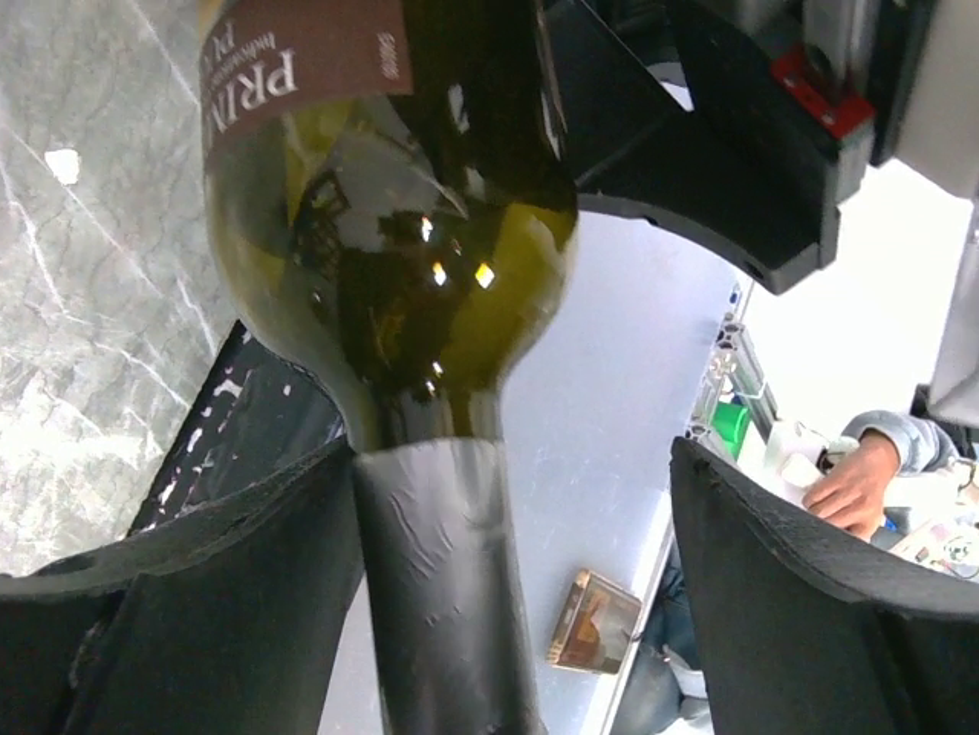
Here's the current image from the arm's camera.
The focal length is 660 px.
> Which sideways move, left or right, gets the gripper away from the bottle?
right
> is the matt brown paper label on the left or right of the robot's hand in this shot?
left
